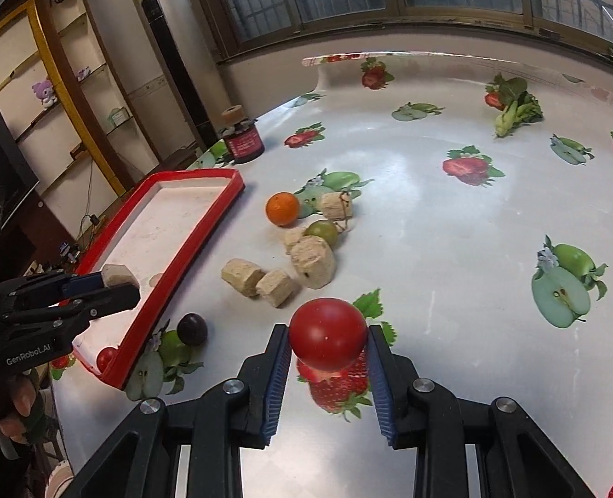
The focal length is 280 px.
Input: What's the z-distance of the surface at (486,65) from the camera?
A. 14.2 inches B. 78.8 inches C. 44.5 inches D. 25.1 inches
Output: A
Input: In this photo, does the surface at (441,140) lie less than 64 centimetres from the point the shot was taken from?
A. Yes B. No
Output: A
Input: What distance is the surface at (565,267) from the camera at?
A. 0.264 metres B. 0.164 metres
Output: B
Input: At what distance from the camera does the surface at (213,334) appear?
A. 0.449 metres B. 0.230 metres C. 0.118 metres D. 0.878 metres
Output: B
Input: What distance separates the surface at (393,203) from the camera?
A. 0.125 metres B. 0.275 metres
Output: B
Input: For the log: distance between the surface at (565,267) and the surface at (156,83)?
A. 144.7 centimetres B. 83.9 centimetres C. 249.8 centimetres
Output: C
